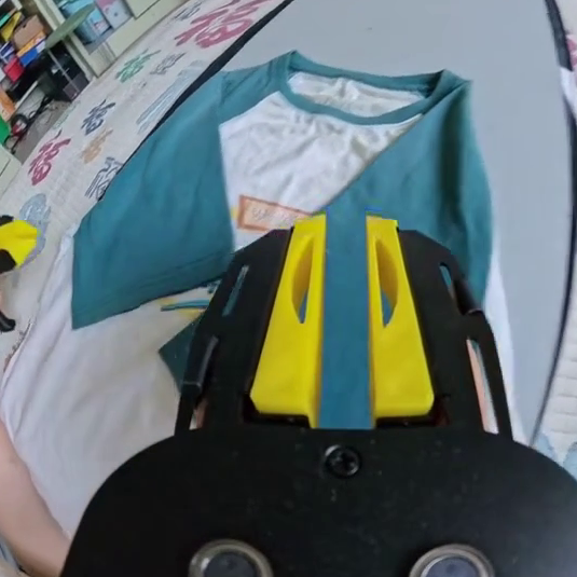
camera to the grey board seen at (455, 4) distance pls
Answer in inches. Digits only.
14.7
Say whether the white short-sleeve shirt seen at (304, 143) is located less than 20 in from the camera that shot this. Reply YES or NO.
YES.
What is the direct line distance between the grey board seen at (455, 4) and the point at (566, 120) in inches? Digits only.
14.8
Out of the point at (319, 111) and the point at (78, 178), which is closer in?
point at (319, 111)
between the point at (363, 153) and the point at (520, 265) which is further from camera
point at (363, 153)
